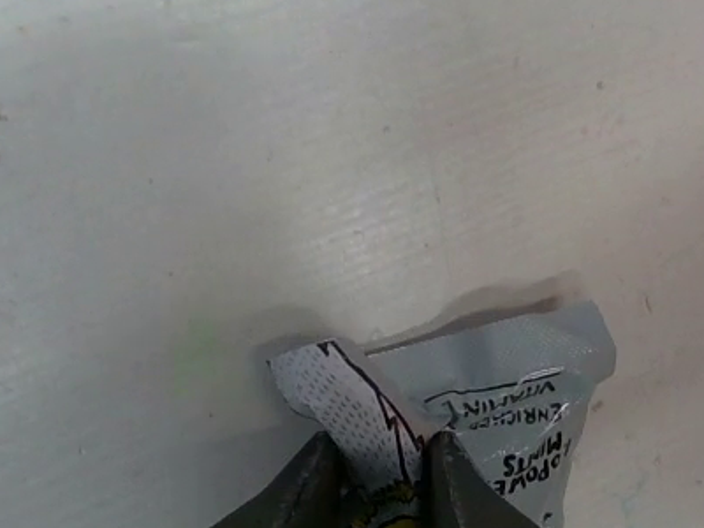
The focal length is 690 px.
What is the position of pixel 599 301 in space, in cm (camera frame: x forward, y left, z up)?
(16.5, -6.1, -0.9)

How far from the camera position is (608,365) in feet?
0.517

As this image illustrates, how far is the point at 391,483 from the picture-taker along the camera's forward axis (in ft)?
0.436

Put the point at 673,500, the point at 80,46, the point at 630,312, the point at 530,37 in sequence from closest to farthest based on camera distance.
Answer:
the point at 80,46 < the point at 530,37 < the point at 630,312 < the point at 673,500

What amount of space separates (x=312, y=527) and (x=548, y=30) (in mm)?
109

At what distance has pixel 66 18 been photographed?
122 mm

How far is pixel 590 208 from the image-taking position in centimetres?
15.8

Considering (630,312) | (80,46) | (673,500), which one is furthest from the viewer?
(673,500)

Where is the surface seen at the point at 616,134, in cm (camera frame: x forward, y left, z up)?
(15.4, -6.1, 3.0)

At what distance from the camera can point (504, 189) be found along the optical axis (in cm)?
15.0

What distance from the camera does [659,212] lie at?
0.163m

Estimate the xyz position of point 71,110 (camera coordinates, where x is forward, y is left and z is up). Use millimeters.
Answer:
(125, 48, 26)

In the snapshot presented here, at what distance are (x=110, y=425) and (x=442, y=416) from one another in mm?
68

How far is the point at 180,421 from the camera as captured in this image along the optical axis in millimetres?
144

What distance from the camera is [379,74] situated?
137 mm

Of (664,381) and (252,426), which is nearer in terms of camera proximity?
(252,426)

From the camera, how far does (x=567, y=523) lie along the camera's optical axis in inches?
7.16

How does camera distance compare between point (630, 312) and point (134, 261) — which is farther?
point (630, 312)

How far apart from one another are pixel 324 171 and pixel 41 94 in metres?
0.050

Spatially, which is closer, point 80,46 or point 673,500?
point 80,46

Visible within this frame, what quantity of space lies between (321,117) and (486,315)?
0.058 metres

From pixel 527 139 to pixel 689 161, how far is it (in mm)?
45
